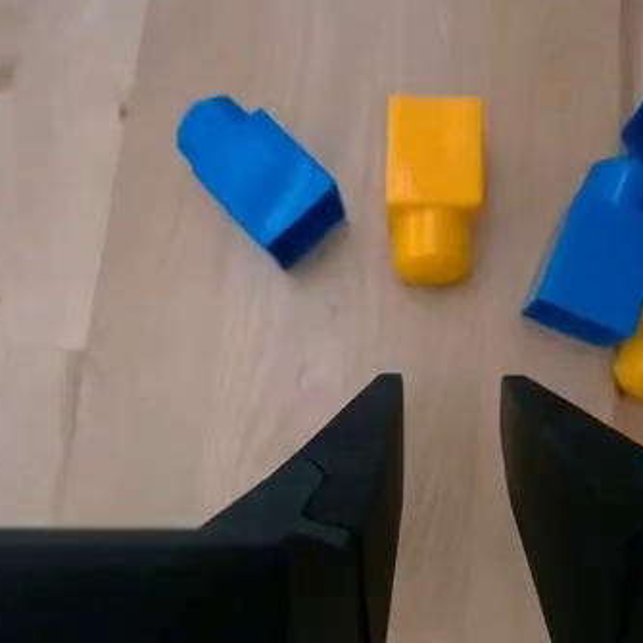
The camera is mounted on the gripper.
I'd like to know the width of the blue block at pixel (261, 181). Use centimeters. Tell me briefly.
=> Around 3.2 centimeters across.
distance camera the blue block at pixel (261, 181)
Use centimeters. Tell me briefly.
=> 19.9 centimeters, roughly.
Estimate the true distance between the yellow block at pixel (434, 189) and the blue block at pixel (261, 181). Use centimeters. Tell me briefly.
=> It's about 5.5 centimeters.
How far does the yellow block at pixel (434, 189) lie from the point of view of this shot? Use centimeters. Tell me briefly.
=> It's about 19.8 centimeters away.
